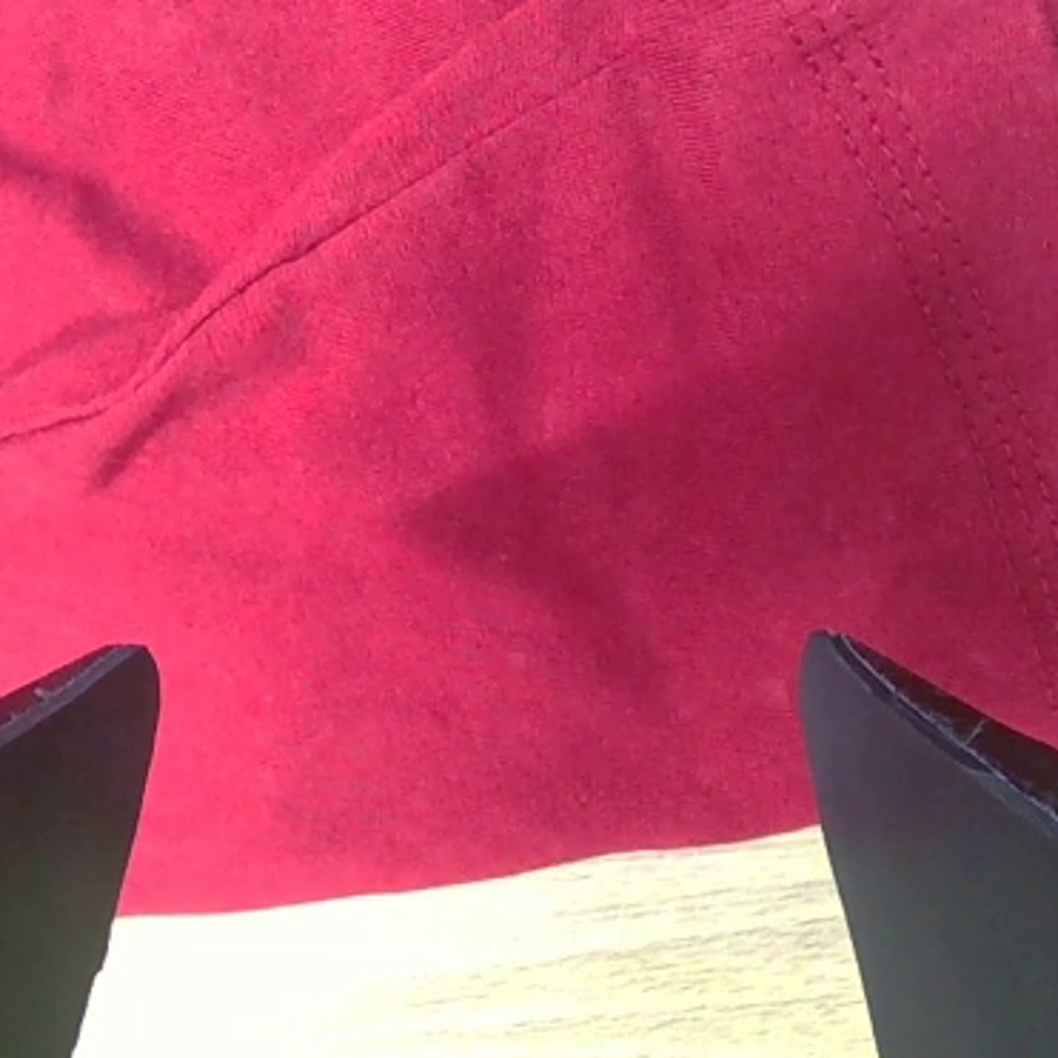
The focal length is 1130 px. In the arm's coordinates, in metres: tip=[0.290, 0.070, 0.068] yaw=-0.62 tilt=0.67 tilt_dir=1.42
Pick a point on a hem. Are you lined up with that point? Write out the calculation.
Hem: at (965, 343)
Spot straight below the gripper: (570, 566)
Error right in the image ≈ 0.059 m
Error up in the image ≈ 0.038 m
Image right, in the arm's axes = (cos(yaw), sin(yaw)) = (cos(-0.62), sin(-0.62)) = (0.814, -0.581)
Image up, in the arm's axes = (-sin(yaw), cos(yaw)) = (0.581, 0.814)
Move = error right × image right + error up × image up = 0.059 × (0.814, -0.581) + 0.038 × (0.581, 0.814) = (0.070, -0.003) m
Target = tip + move = (0.290, 0.070) + (0.070, -0.003) = (0.360, 0.067) m
Length of the move = √(0.070² + (-0.003)²) = 0.070 m
Lined up (within 0.02 m)? 0.070 ≥ 0.02, so no
